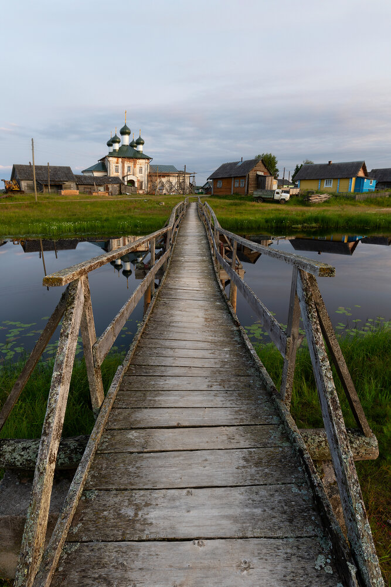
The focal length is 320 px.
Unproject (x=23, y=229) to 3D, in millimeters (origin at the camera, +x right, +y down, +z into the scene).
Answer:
(-11428, -4256, 21016)

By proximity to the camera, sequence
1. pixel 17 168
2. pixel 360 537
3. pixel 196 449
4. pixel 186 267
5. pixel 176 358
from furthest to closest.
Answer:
pixel 17 168 → pixel 186 267 → pixel 176 358 → pixel 196 449 → pixel 360 537

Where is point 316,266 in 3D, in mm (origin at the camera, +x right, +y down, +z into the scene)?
(831, -187, 2180)

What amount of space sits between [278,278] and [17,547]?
514 inches

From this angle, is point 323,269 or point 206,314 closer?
point 323,269

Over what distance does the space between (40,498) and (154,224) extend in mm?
21930

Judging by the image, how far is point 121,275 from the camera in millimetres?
14453

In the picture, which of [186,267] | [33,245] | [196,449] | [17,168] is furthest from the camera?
[17,168]

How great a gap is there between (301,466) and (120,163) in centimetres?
6355

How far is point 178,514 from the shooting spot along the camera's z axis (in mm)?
1882

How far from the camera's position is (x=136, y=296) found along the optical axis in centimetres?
431

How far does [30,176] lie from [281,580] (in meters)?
58.4

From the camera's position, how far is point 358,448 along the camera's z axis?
2.57 metres

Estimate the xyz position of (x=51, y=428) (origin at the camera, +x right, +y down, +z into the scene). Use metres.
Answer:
(-0.81, 0.76, 1.78)

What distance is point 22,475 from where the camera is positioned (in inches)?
104

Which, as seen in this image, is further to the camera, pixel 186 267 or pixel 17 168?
pixel 17 168

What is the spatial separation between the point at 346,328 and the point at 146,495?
722 cm

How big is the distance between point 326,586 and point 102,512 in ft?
4.09

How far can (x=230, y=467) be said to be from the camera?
2.21m

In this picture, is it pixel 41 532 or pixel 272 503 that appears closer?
pixel 41 532

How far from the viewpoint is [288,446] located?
2383mm

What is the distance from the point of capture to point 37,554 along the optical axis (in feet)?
5.17

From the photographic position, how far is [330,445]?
189 centimetres
